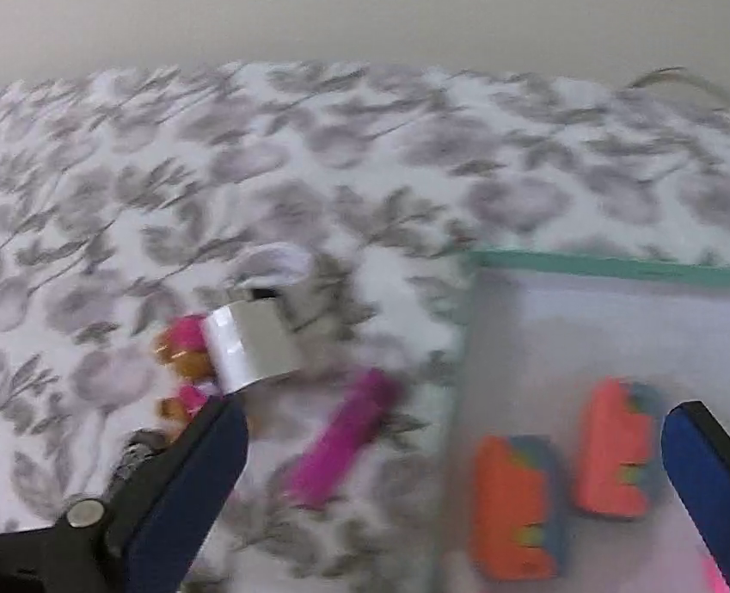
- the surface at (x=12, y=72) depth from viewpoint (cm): 63.9
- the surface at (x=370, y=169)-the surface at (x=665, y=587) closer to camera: surface at (x=665, y=587)
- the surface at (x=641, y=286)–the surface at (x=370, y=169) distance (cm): 20.8
